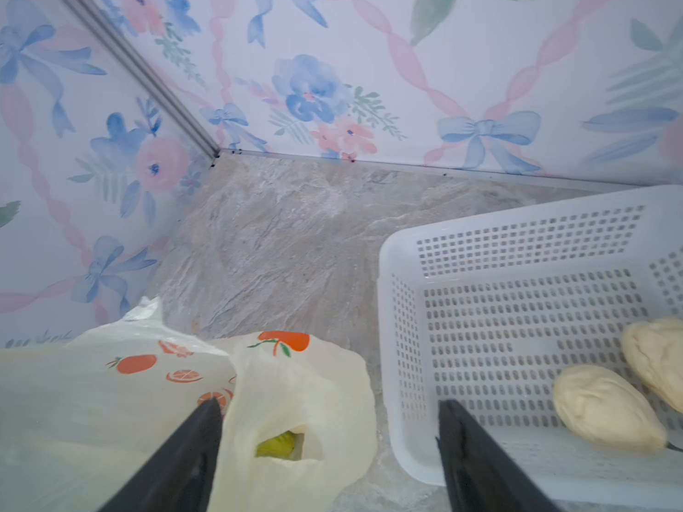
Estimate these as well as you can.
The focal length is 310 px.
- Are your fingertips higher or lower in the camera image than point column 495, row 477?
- higher
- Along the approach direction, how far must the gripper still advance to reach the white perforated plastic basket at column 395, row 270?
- approximately 30.2cm
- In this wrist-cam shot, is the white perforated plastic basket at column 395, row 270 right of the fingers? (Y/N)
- Y
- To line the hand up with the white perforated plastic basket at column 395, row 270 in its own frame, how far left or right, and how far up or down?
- 8.1cm right and 13.6cm down
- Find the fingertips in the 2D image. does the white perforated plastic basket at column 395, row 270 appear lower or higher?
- higher
